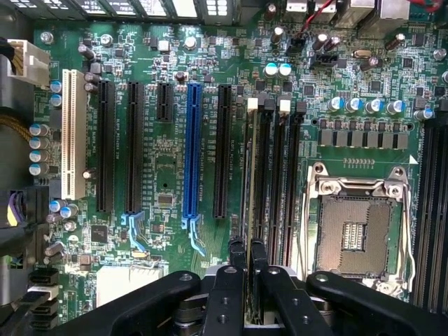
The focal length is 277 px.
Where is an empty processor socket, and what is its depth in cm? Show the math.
Position in the image: (354, 235)
Edge pixels: (300, 217), (410, 227)
Apparent size = sqrt((410 - 300)**2 + (227 - 217)**2) = 110 px
True size ~ 7.5 cm
Distance = focal length * true size / apparent size = 277 * 7.5 / 110 = 18.9 cm
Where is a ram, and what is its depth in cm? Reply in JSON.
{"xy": [249, 182], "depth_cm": 19.1}
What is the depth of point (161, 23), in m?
0.188
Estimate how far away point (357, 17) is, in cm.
17.0
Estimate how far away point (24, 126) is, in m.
0.188
